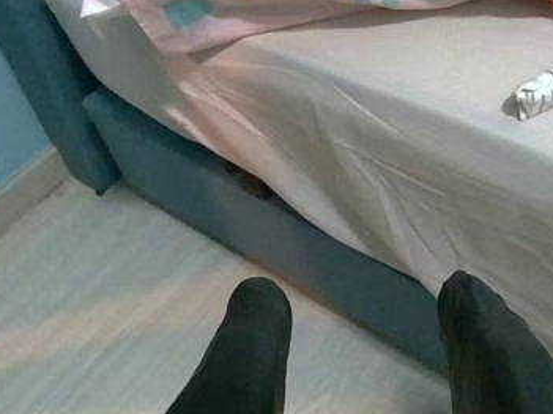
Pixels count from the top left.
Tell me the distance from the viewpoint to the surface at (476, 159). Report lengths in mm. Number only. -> 474
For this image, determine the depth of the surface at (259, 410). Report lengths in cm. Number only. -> 7.2
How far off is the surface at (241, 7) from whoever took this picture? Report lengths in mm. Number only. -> 545
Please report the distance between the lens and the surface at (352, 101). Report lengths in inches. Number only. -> 20.6
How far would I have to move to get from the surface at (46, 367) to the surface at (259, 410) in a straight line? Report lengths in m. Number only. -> 0.854
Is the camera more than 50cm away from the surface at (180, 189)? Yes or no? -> Yes.
